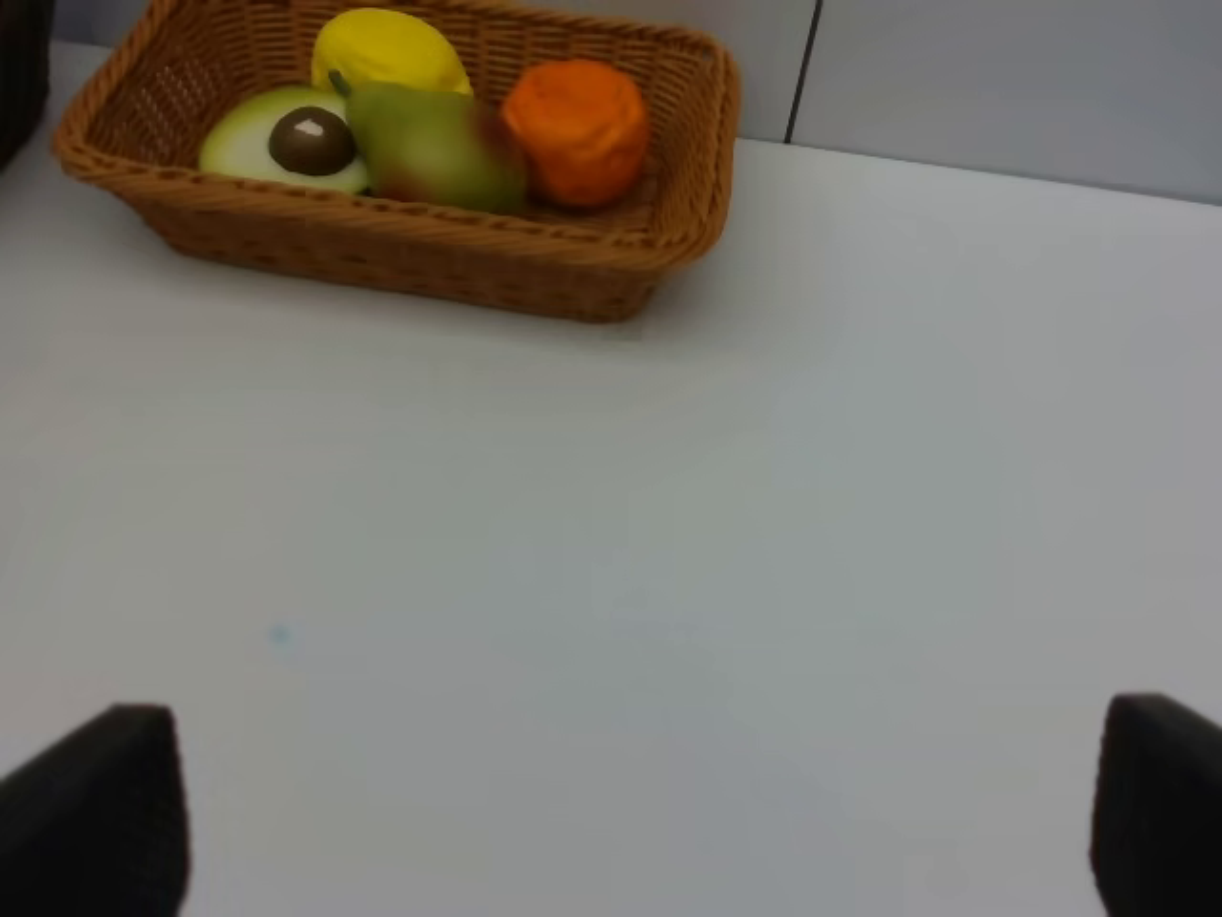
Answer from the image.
If the orange at (575, 113) were picked up and set down at the tan basket at (197, 56), it would have traveled across the image to the left.
Horizontal move in the image needed to bring the lemon to the orange at (575, 113): right.
